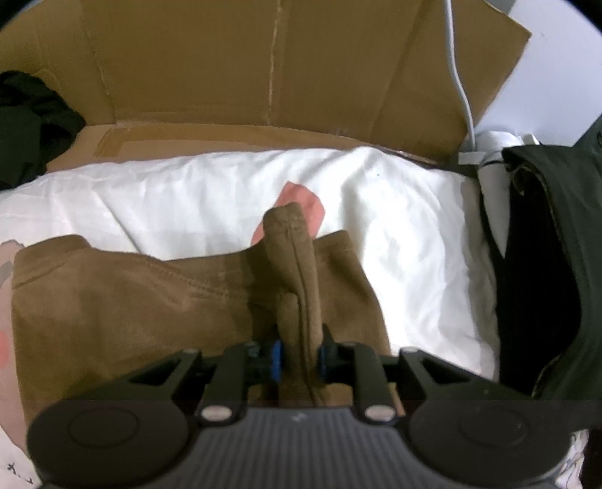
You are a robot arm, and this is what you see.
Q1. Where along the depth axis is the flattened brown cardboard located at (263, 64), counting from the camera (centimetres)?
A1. About 21.4 cm

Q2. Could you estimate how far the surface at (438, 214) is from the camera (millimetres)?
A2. About 233 mm

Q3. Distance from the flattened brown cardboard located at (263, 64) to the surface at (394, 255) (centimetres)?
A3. About 21.5 cm

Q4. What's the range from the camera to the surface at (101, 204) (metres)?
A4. About 0.193 m

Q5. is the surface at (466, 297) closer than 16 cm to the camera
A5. Nope

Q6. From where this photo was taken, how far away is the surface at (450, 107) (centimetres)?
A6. About 22.4 cm

